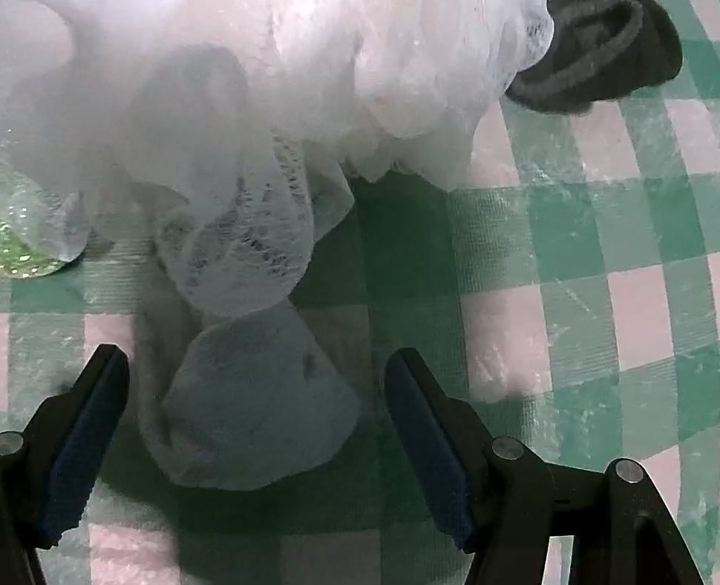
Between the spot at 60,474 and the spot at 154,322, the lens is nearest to the spot at 60,474.
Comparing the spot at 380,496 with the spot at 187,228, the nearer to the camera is the spot at 187,228.
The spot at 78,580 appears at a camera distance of 10.6 centimeters.
